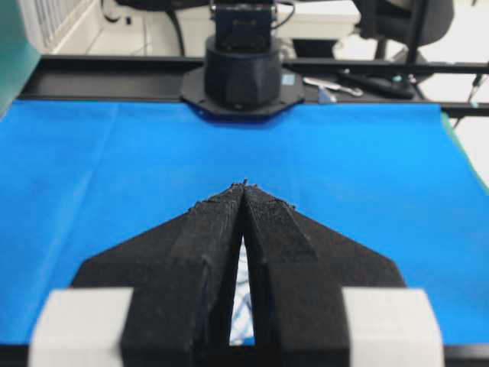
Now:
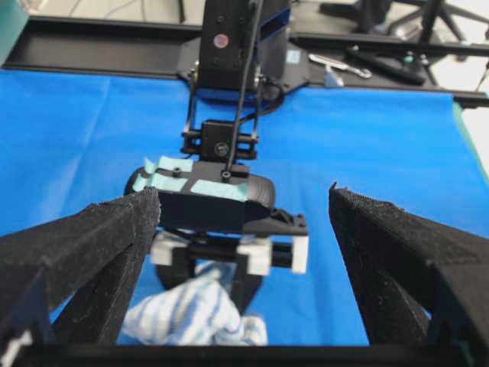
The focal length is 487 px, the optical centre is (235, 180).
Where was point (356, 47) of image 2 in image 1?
[347, 70]
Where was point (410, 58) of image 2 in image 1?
[399, 78]
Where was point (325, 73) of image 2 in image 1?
[319, 92]
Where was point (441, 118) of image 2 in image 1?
[430, 126]
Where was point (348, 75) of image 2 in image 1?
[341, 94]
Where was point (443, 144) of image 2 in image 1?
[433, 148]
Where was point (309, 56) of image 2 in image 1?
[304, 79]
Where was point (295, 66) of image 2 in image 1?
[290, 87]
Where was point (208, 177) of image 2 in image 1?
moved
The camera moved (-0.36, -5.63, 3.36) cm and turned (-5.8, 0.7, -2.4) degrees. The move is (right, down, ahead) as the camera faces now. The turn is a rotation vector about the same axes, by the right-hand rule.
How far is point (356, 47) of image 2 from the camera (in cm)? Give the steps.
In image 1: (347, 70)
Lens distortion: small
Corrected for the turn = (347, 70) rotated by (5.8, -0.7, 2.4) degrees = (349, 22)
Disparity in y = 22 - 47 = -25 px
Pixels from centre = 22 - 180 = -158 px
Depth = (focal length * move down - pixels from centre * move ahead) / disparity = (487 * (-5.63) - (-158) * 3.36) / (-25) = (-2741.81 - (-530.88)) / (-25) = -2210.93 / (-25) = 88.4 cm
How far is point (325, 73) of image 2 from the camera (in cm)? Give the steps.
In image 1: (319, 92)
Lens distortion: small
Corrected for the turn = (319, 92) rotated by (5.8, -0.7, 2.4) degrees = (320, 44)
Disparity in y = 44 - 73 = -29 px
Pixels from centre = 44 - 180 = -136 px
Depth = (focal length * move down - pixels from centre * move ahead) / disparity = (487 * (-5.63) - (-136) * 3.36) / (-29) = (-2741.81 - (-456.96)) / (-29) = -2284.85 / (-29) = 78.8 cm
